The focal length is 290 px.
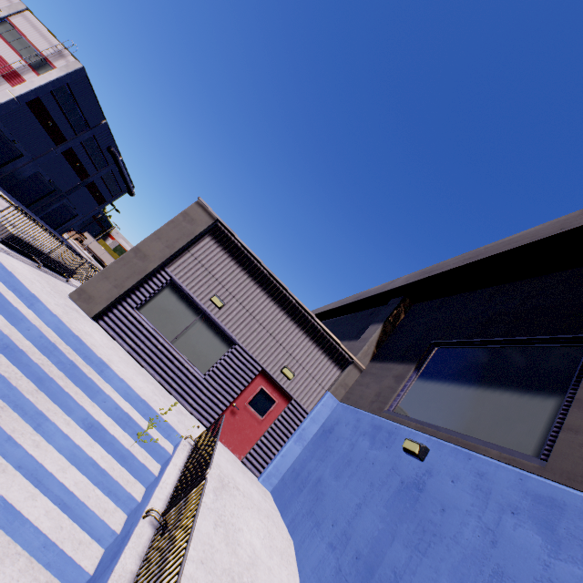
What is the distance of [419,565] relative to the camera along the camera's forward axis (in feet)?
14.4

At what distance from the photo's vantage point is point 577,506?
3.59 m

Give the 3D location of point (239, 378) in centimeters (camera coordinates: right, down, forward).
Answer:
(-173, 287, 961)

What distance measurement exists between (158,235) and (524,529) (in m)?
10.6

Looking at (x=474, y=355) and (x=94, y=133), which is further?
(x=94, y=133)

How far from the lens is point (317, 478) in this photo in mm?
7805

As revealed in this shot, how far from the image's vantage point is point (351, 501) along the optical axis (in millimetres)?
6328

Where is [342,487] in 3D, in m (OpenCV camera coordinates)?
(1.21, 4.60, 6.83)

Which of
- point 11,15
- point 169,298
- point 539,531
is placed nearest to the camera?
point 539,531

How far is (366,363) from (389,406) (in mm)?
2839

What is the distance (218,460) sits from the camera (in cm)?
719

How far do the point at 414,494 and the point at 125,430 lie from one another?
5.63 m

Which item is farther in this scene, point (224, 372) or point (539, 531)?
point (224, 372)

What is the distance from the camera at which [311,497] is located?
291 inches

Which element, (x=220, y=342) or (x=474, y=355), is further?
(x=220, y=342)

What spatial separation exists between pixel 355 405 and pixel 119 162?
2022 inches

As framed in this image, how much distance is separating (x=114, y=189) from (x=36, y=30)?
75.7ft

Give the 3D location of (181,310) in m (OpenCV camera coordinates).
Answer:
(-3.63, 0.62, 9.63)

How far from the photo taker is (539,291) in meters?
7.00

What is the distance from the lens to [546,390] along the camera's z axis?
16.9ft

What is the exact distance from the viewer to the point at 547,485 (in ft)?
13.0

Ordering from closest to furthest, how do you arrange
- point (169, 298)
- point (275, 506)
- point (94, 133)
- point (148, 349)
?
point (275, 506), point (148, 349), point (169, 298), point (94, 133)

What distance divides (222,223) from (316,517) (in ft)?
29.2
